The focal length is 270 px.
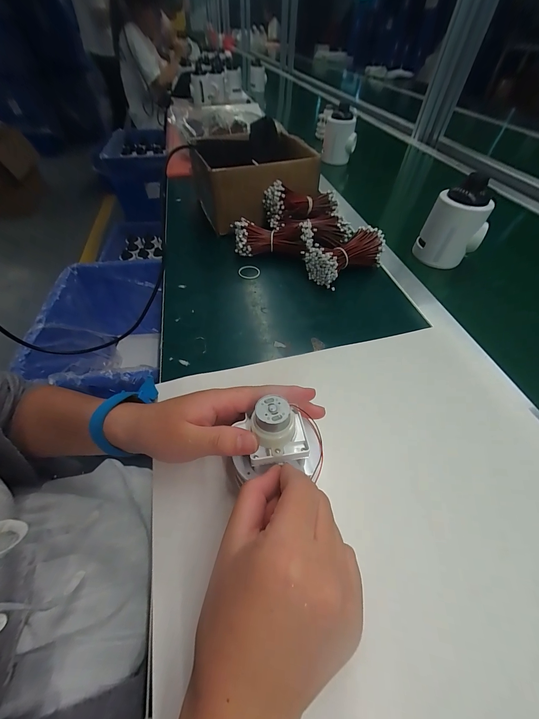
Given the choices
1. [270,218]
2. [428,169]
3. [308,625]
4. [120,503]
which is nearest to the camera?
[308,625]

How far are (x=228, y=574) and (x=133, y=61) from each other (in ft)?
6.872

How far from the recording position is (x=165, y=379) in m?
0.303

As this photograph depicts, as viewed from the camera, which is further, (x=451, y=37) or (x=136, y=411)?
(x=451, y=37)

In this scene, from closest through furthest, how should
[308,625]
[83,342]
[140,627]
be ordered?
[308,625] → [140,627] → [83,342]

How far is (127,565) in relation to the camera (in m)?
0.309

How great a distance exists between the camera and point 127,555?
32.0 centimetres

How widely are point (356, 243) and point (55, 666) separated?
22.71 inches

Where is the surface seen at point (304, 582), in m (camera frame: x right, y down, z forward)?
(0.015, 0.095, 0.116)

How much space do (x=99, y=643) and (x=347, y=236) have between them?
0.601 meters

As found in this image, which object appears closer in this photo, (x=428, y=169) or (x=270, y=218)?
(x=270, y=218)

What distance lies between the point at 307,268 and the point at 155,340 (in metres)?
0.688

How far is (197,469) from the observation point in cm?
24.5

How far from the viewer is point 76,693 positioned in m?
0.237

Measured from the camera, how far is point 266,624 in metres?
0.113

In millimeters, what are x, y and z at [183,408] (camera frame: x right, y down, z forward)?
(-65, 37, 206)

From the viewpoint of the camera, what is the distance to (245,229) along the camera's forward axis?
1.401ft

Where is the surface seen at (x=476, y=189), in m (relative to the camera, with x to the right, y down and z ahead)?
(0.293, -0.241, 0.388)

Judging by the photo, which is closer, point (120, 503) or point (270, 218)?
point (120, 503)

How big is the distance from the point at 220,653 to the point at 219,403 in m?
0.130

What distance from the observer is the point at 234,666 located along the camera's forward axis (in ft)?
0.372

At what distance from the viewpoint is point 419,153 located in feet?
3.107

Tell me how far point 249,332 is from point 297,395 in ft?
0.548
